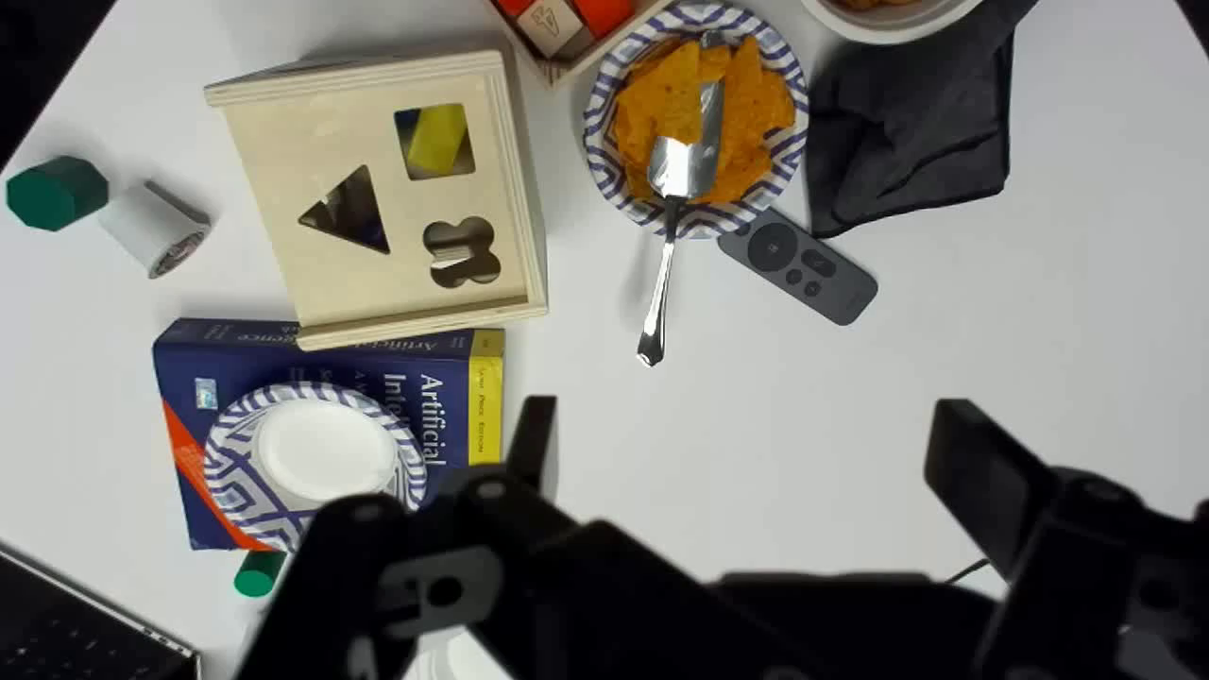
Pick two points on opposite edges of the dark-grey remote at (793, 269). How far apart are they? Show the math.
Physical span ≈ 4.4 cm
Endpoints: (782, 288), (814, 239)
Apparent span = √((814 - 782)² + (288 - 239)²) = 59 px
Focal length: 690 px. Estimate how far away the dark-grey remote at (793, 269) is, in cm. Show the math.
Distance = focal length · physical span / apparent span = 690 · 4.4 / 59 = 51.5 cm
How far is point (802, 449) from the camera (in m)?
0.624
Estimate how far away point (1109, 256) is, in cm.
56.3
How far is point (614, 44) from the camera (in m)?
0.419
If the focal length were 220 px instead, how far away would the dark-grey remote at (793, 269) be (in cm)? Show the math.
Distance = focal length · physical span / apparent span = 220 · 4.4 / 59 = 16.4 cm
